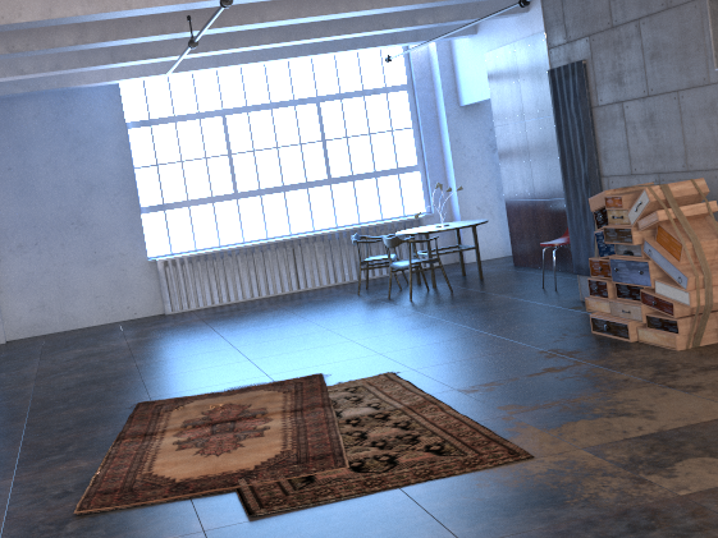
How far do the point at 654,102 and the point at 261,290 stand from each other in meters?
8.74

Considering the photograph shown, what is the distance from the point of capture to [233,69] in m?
17.7

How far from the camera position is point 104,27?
38.3ft

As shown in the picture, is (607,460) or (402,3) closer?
(607,460)

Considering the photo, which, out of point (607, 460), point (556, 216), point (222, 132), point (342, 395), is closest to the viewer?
point (607, 460)

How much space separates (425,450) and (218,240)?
440 inches

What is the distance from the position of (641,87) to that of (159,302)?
9.36 meters

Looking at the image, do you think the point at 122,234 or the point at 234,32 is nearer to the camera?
the point at 234,32

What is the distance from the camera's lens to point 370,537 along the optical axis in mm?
5557

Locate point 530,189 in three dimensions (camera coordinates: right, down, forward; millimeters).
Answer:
(2377, -1102, 15768)

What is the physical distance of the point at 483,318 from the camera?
476 inches

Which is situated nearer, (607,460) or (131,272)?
(607,460)

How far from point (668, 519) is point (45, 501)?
394 centimetres

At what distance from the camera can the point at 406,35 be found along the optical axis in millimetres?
16542

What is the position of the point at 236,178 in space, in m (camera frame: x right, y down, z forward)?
(-1.93, -1.43, 17.76)

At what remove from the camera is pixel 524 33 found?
15169mm

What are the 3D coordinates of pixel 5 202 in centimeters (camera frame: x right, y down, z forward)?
(-528, -99, 1682)

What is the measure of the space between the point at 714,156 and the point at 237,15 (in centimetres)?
528

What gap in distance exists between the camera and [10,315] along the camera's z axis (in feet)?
55.5

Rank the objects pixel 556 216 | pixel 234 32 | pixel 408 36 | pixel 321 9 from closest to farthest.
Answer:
pixel 321 9 → pixel 234 32 → pixel 556 216 → pixel 408 36

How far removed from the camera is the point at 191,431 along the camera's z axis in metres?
8.45

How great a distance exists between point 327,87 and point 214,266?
11.1 feet

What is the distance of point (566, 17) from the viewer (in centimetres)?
1153
